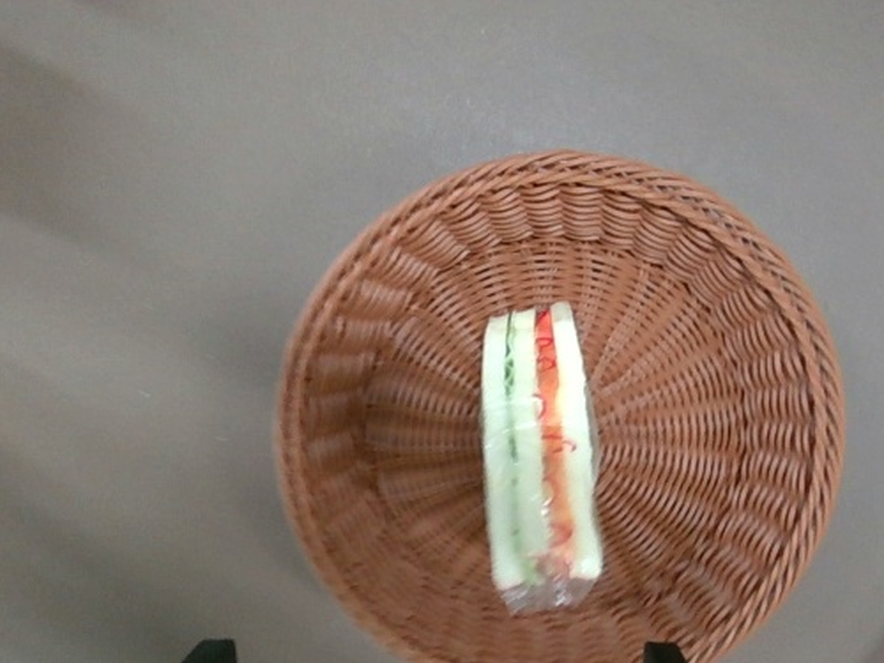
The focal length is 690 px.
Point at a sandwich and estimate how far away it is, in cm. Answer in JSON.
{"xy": [540, 457], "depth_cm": 30.8}
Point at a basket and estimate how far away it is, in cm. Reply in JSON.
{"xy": [386, 352], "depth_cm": 38.9}
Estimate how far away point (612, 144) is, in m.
0.37
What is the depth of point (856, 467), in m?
0.40
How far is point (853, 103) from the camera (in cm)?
36.3
